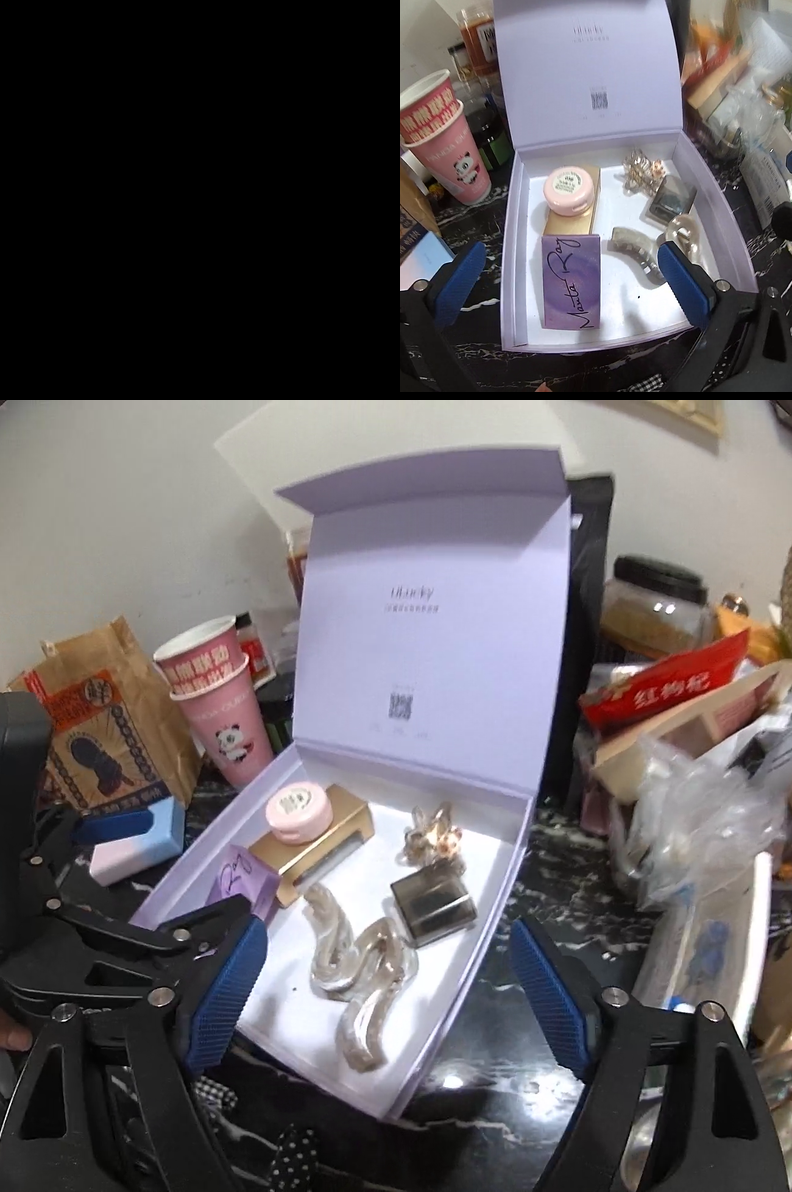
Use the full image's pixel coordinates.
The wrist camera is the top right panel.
Q: Could you tell me how far apart the pink round compact at pixel (x=567, y=194) and the small pastel box at pixel (x=418, y=266) really are? Tell me briefly.
A: Best guess: 20.4 centimetres.
Q: narrower than 3 centimetres, the pink round compact at pixel (x=567, y=194)? Return a boolean.
A: false
Q: Who is nearer to the camera, the open lavender box at pixel (x=516, y=222) or the ornate clip at pixel (x=642, y=170)? Answer in a sentence.
A: The open lavender box is nearer the lens.
Q: Quick one: depth of the gold box at pixel (x=570, y=222)? Tell me briefly.
A: Maybe 19.9 centimetres.
